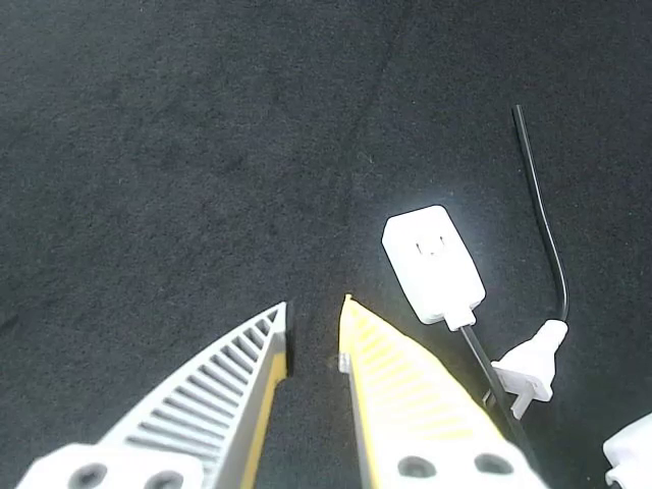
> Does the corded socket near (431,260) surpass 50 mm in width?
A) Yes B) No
B
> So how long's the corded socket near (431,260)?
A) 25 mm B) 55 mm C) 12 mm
B
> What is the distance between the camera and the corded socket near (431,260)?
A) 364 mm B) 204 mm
B
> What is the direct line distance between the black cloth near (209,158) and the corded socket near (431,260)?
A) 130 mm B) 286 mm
A
